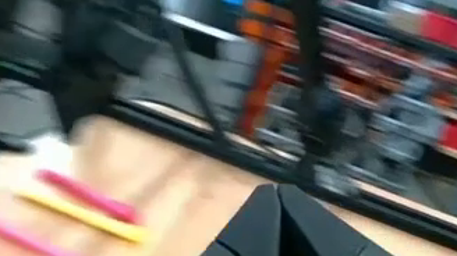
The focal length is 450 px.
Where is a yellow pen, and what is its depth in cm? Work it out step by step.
Location: (127, 231)
Edges: (17, 192), (147, 238)
Apparent span = sqrt((147 - 17)^2 + (238 - 192)^2) = 138 px
Actual span ≈ 14.1 cm
Distance = focal length * actual span / apparent span = 450 * 14.1 / 138 = 46.0 cm
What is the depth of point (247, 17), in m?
2.542
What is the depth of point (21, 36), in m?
0.410
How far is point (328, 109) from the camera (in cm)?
69.1
